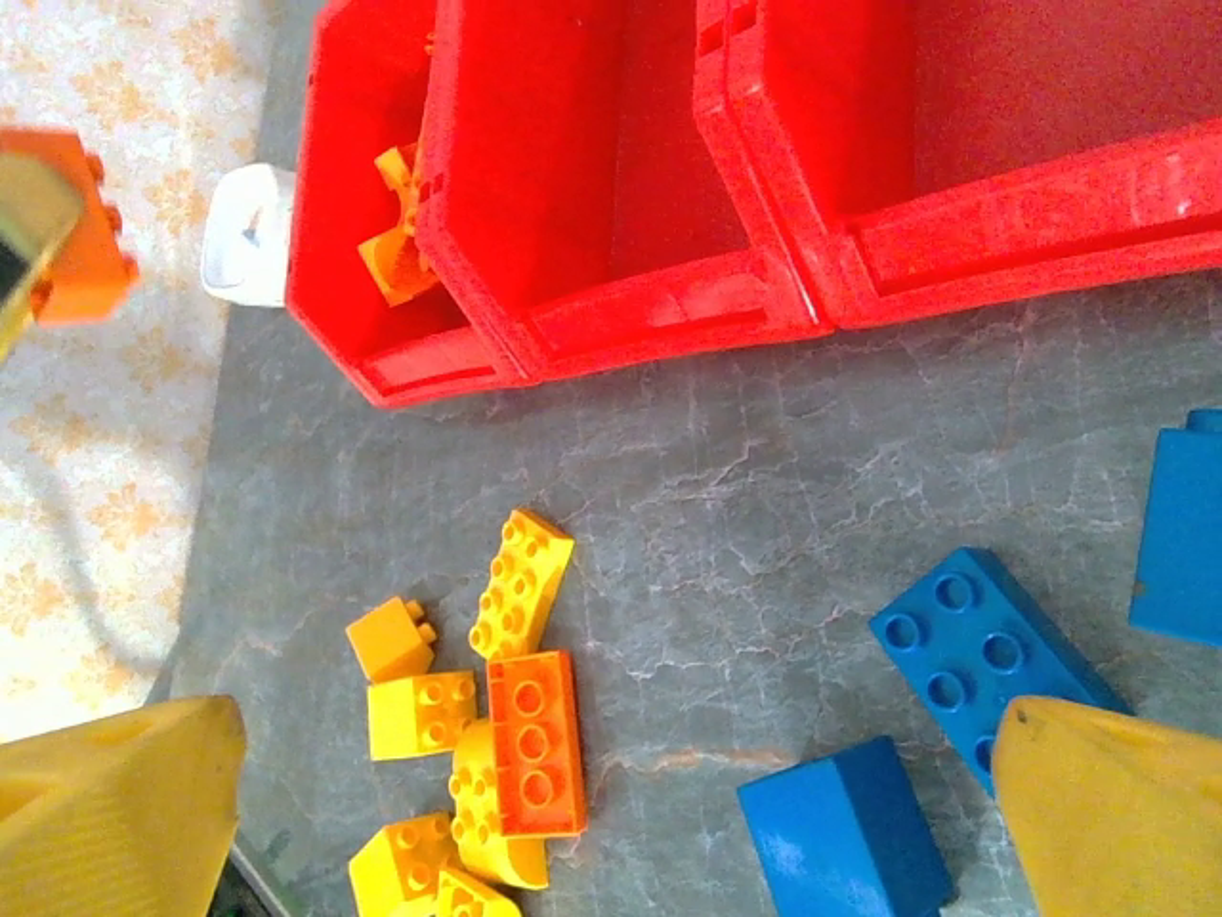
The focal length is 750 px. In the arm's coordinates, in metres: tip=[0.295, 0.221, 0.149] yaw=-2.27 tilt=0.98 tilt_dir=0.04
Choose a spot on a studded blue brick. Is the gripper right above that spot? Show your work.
Studded blue brick: at (974, 644)
Spot straight below the gripper: (966, 676)
Gap right in the image ≈ 0.002 m
Gap up in the image ≈ 0.007 m
Image right, in the arm's axes = (cos(yaw), sin(yaw)) = (cos(-2.27), sin(-2.27)) = (-0.644, -0.765)
Image up, in the arm's axes = (-sin(yaw), cos(yaw)) = (0.765, -0.644)
Move = gap right × image right + gap up × image up = 0.002 × (-0.644, -0.765) + 0.007 × (0.765, -0.644) = (0.004, -0.006) m
Goal = tip + move = (0.295, 0.221) + (0.004, -0.006) = (0.299, 0.215) m
Length of the move = √(0.004² + (-0.006)²) = 0.007 m
Lined up (within 0.02 m)? 0.007 < 0.02, so yes
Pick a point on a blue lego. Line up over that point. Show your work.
Blue lego: at (846, 849)
Spot straight below the gripper: (966, 676)
Gap right in the image ≈ -0.028 m
Gap up in the image ≈ -0.040 m
Image right, in the arm's axes = (cos(yaw), sin(yaw)) = (cos(-2.27), sin(-2.27)) = (-0.644, -0.765)
Image up, in the arm's axes = (-sin(yaw), cos(yaw)) = (0.765, -0.644)
Move = gap right × image right + gap up × image up = -0.028 × (-0.644, -0.765) + (-0.040) × (0.765, -0.644) = (-0.013, 0.047) m
Goal = tip + move = (0.295, 0.221) + (-0.013, 0.047) = (0.282, 0.268) m
Length of the move = √((-0.013)² + 0.047²) = 0.049 m
Lined up already (within 0.02 m)? 0.049 ≥ 0.02, so no
